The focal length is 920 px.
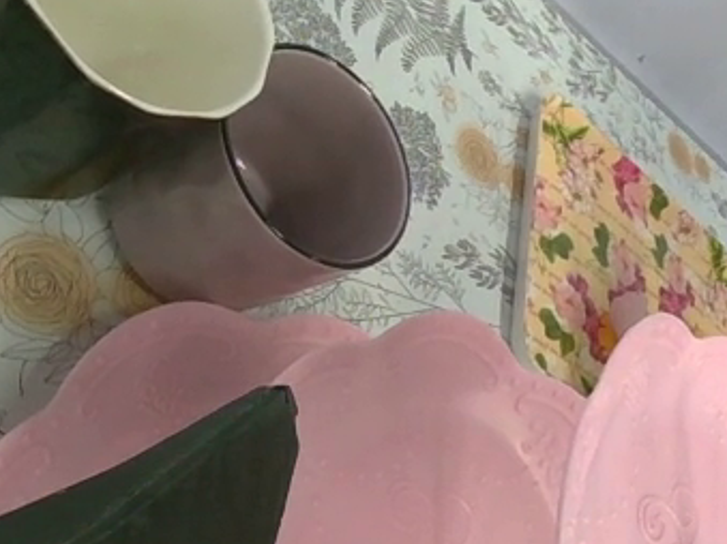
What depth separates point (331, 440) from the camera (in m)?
0.279

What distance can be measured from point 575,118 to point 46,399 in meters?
0.423

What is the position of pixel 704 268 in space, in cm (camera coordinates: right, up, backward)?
(28.3, 0.3, -73.0)

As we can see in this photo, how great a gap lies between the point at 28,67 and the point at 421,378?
145 mm

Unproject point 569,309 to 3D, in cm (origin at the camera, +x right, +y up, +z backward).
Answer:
(13.3, -2.4, -58.0)

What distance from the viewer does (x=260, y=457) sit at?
0.136m

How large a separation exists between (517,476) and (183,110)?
167 mm

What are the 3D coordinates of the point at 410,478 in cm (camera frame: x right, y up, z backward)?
(1.6, -6.7, -30.0)

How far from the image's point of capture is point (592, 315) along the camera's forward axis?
59.6 centimetres

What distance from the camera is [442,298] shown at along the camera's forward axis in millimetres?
509

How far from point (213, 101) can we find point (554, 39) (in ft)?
1.449

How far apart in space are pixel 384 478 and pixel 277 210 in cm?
16.2

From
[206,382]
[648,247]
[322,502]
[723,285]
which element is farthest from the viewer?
[723,285]

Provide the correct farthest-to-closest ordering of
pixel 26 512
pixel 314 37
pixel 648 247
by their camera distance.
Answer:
pixel 648 247 > pixel 314 37 > pixel 26 512

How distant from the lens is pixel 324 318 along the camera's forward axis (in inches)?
16.59

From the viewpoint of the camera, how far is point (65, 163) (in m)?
0.310

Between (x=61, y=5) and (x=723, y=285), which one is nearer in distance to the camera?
(x=61, y=5)

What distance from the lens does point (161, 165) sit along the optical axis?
13.65 inches

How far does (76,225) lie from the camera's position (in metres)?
0.379

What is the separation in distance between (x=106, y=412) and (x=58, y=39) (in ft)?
0.446

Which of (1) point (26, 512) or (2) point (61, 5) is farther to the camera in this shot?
(2) point (61, 5)

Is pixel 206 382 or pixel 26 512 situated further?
pixel 206 382

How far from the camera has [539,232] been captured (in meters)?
0.581
